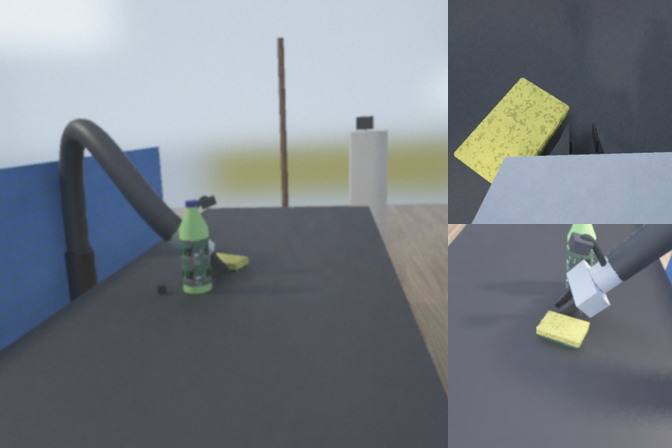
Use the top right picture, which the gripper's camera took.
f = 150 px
Say the depth of the sponge seen at (x=513, y=129).
Answer:
approx. 0.145 m
Say the depth of the spot at (x=617, y=51).
Answer:
approx. 0.206 m
Say the depth of the spot at (x=534, y=78).
Answer:
approx. 0.192 m
Say the depth of the spot at (x=491, y=58).
Answer:
approx. 0.201 m
Say the depth of the spot at (x=665, y=16).
Answer:
approx. 0.231 m
Say the depth of the spot at (x=668, y=6).
Answer:
approx. 0.239 m
How far is the sponge seen at (x=513, y=129) located from the spot at (x=520, y=39)?
Answer:
approx. 0.137 m
